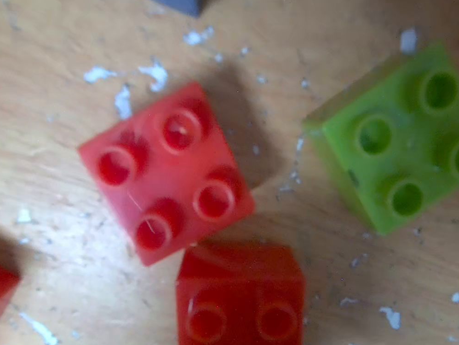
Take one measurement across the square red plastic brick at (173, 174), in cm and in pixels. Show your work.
True size ≈ 3.0 cm
Edges: (112, 208), (227, 145)
Size in the image = √((227 - 112)² + (208 - 145)²) = 131 px
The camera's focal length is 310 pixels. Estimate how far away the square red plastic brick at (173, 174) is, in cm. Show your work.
Depth = focal length × true size / size in the image = 310 × 3.0 / 131 = 7.1 cm
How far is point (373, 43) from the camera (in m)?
0.085
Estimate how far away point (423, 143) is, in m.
0.073
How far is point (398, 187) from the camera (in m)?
0.072
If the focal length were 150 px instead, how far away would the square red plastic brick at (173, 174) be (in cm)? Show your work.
Depth = focal length × true size / size in the image = 150 × 3.0 / 131 = 3.4 cm
